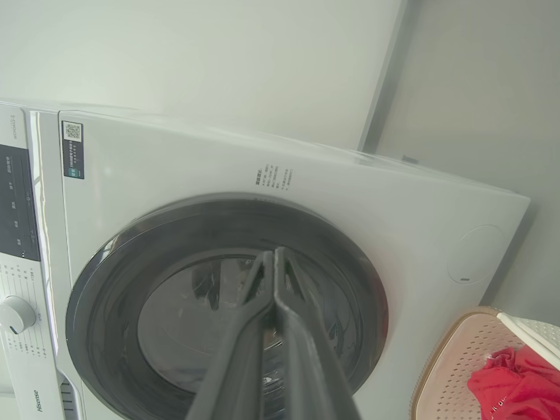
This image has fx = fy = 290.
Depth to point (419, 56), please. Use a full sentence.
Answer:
In this image, the depth of point (419, 56) is roughly 827 millimeters.
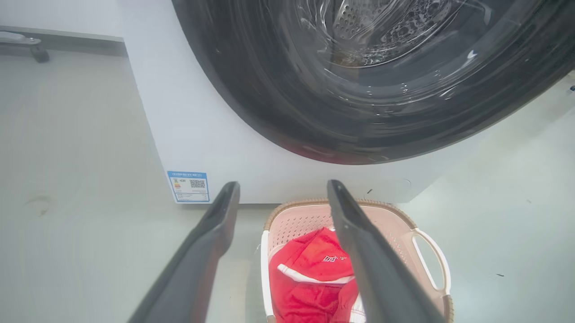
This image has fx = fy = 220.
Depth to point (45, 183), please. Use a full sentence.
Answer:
In this image, the depth of point (45, 183) is roughly 487 millimeters.
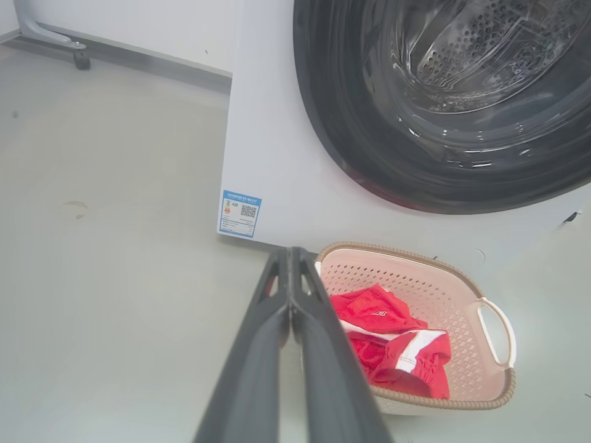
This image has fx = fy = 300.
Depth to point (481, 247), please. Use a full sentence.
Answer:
In this image, the depth of point (481, 247) is roughly 586 millimeters.
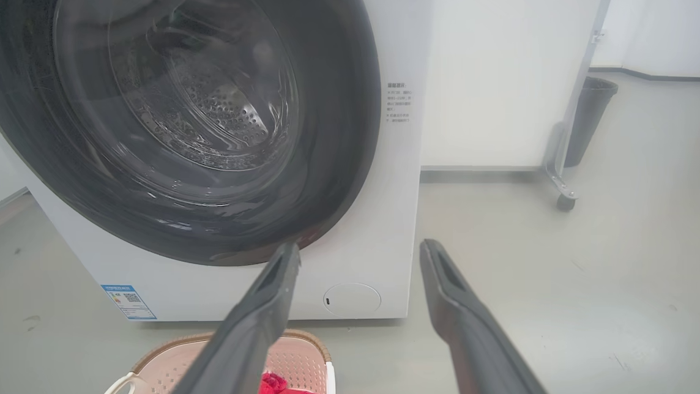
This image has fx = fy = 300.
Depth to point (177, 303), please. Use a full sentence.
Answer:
In this image, the depth of point (177, 303) is roughly 569 millimeters.
